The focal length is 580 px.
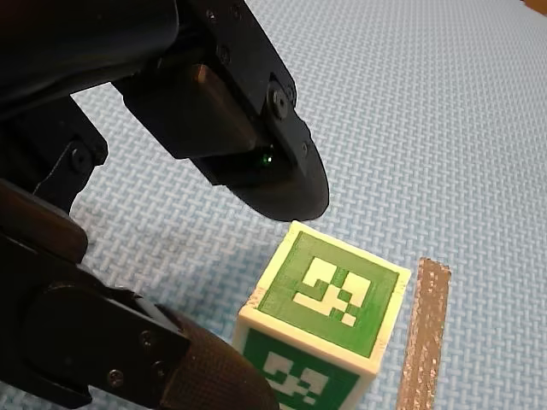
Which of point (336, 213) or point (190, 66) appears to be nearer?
point (190, 66)

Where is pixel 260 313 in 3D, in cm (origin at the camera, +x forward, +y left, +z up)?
(12.6, -0.6, -1.7)

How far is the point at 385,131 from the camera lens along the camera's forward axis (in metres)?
0.23

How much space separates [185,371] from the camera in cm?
9.1

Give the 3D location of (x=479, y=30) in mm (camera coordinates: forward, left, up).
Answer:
(334, -168, 139)

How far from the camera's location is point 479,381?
152 millimetres

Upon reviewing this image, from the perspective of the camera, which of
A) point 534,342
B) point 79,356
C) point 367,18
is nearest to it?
point 79,356

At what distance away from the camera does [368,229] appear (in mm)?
190

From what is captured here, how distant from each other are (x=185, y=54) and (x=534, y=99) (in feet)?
0.84

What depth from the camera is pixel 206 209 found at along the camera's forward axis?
0.612 feet

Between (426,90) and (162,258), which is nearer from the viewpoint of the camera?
(162,258)

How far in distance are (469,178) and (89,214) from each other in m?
0.15

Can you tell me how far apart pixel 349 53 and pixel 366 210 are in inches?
4.50

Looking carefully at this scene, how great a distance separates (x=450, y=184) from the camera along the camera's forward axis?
21.3 centimetres

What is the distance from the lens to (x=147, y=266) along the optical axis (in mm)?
168

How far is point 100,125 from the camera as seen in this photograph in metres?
0.21

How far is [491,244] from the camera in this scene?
0.19m

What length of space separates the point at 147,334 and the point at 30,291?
0.02 m

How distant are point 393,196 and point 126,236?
0.10 meters

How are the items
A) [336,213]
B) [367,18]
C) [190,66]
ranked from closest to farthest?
[190,66], [336,213], [367,18]

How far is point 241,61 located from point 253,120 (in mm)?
13

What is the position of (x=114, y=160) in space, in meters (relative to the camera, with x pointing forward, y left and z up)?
(0.198, 0.041, 0.026)

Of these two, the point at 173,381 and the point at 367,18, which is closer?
the point at 173,381
